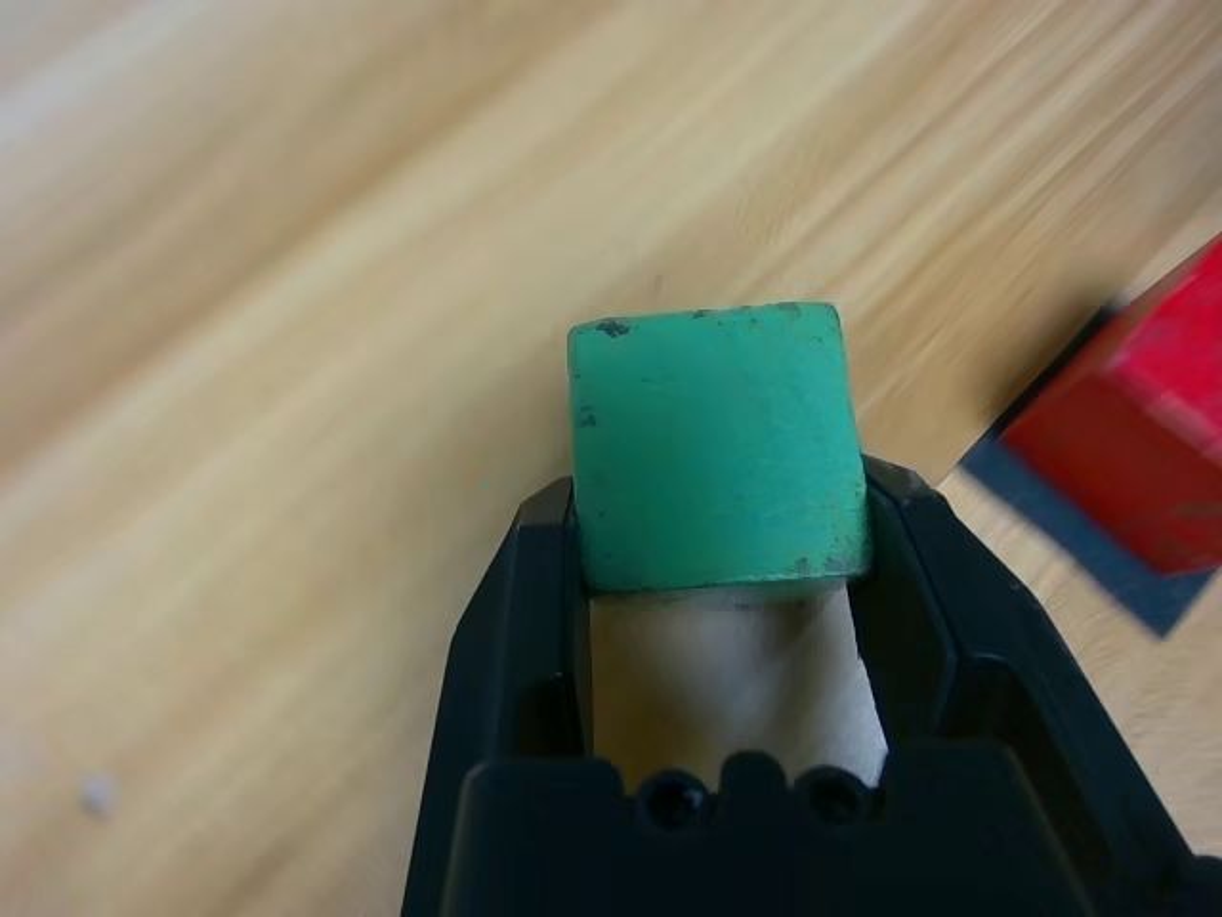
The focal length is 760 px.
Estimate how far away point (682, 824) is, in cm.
6.0
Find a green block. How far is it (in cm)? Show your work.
Pixel: (716, 446)
Endpoints: (574, 470), (859, 446)
Apparent size = sqrt((859 - 574)^2 + (470 - 446)^2) = 286 px
True size ≈ 4.1 cm
Depth = focal length * true size / apparent size = 760 * 4.1 / 286 = 10.9 cm
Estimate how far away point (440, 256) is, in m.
0.17
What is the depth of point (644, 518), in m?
0.11
